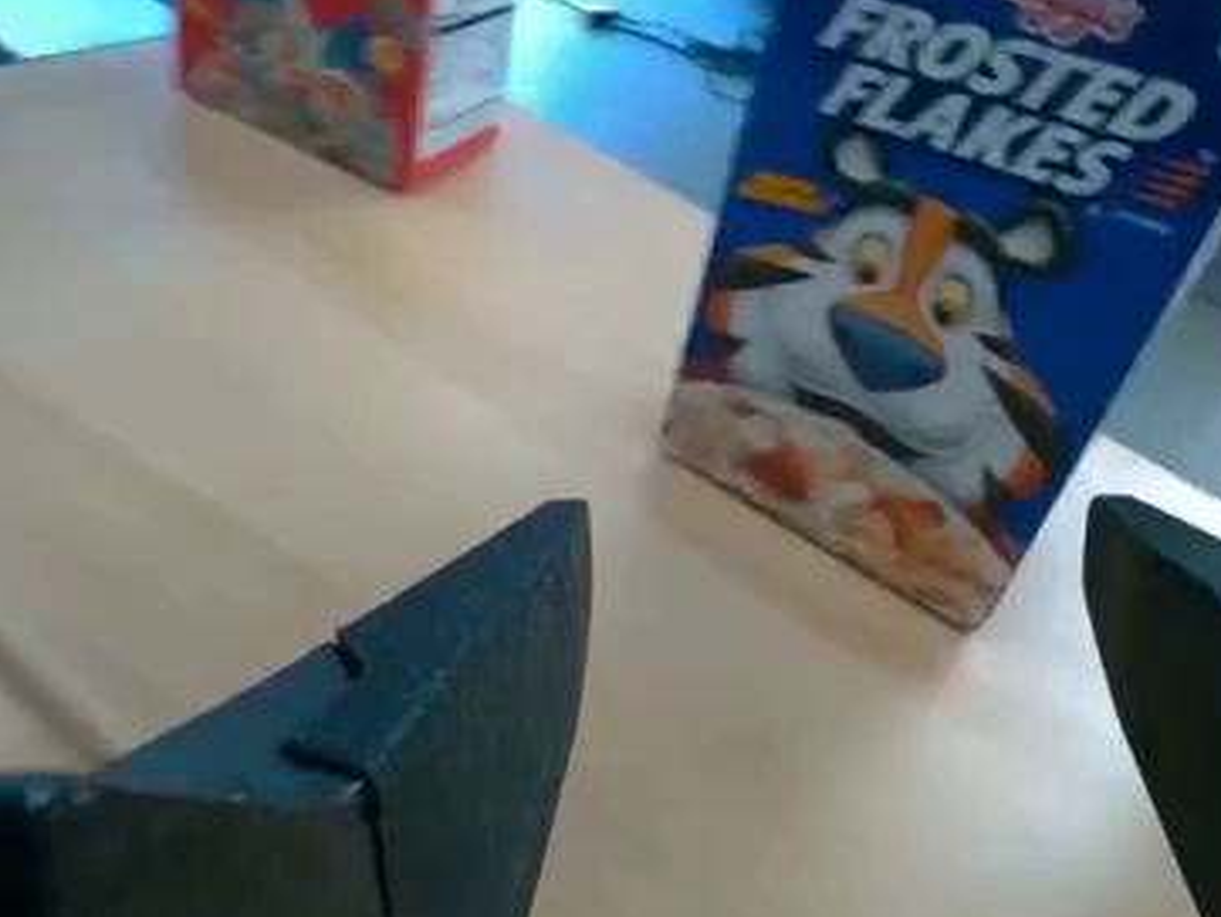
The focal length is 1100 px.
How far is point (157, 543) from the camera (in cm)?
17.1
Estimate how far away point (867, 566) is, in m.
0.204
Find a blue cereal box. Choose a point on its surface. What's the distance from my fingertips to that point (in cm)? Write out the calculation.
Where the fingertips would meet: pixel (854, 541), depth ≈ 10.9 cm
Blue cereal box: pixel (1060, 18), depth ≈ 14.7 cm
Ahead = object depth − fingertip depth = 14.7 − 10.9 = 3.8 cm
Right of the fingertips ≈ 3.2 cm
Down from the fingertips ≈ -6.4 cm
Distance = √(ahead² + right² + down²) = √(3.8² + 3.2² + (-6.4)²) = 8.1 cm
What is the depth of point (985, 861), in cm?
16.3
